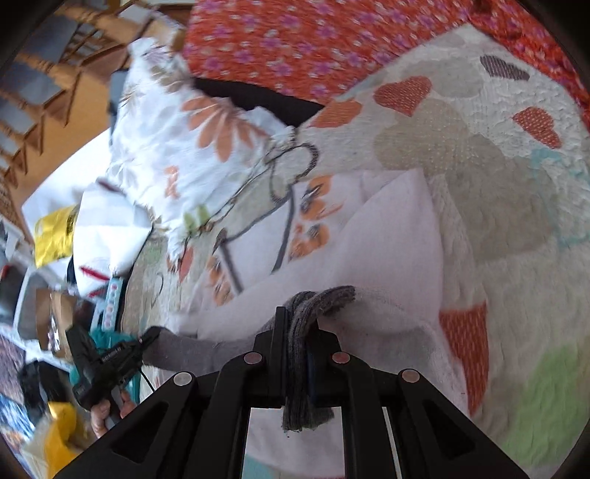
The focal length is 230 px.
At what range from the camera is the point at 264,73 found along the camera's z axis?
31.8 centimetres

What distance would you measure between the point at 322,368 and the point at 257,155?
0.385 metres

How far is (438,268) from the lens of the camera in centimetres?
14.5

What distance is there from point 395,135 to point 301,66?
0.247 m

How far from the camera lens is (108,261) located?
632mm

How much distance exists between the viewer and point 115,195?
2.087 feet

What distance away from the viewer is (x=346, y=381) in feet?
0.217

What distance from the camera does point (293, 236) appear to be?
261 millimetres

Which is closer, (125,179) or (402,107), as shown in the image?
(402,107)

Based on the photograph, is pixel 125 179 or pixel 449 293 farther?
pixel 125 179

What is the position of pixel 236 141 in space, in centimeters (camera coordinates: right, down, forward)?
(-9.7, -19.6, 35.5)

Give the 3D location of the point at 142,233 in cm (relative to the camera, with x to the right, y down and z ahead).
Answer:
(-53.1, -6.9, 67.8)

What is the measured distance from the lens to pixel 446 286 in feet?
0.462

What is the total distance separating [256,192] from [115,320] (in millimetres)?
733

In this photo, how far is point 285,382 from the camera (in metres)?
0.071

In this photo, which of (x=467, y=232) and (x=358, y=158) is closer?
(x=467, y=232)

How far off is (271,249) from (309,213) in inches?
2.70

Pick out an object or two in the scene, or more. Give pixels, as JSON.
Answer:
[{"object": "grey hem band", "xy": [184, 350]}]
